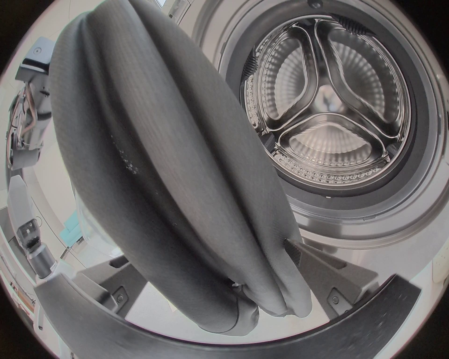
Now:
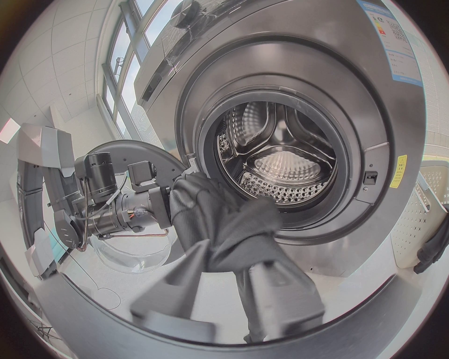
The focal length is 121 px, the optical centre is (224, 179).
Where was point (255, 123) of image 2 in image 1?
[290, 91]
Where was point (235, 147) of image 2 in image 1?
[265, 121]
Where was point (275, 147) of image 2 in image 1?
[316, 116]
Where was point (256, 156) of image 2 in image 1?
[292, 131]
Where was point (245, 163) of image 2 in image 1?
[278, 142]
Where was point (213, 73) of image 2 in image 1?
out of view
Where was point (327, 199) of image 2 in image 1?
[410, 165]
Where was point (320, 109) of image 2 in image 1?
moved
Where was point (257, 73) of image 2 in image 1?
out of view
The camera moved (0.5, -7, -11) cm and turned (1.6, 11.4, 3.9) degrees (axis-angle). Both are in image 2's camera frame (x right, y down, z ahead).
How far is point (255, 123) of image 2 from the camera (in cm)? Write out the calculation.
Same point in image 1: (290, 91)
Lens distortion: too large to triangulate
Estimated depth: about 46.7 cm
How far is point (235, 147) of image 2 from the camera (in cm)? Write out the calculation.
Same point in image 1: (265, 121)
Lens distortion: too large to triangulate
Estimated depth: about 60.1 cm
